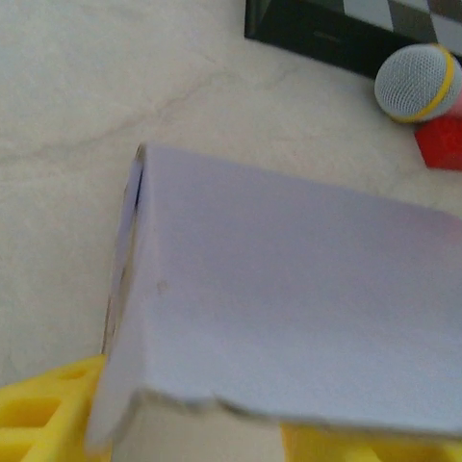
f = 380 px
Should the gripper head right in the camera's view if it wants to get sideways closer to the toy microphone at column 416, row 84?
Yes
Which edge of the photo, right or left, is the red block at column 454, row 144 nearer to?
Right
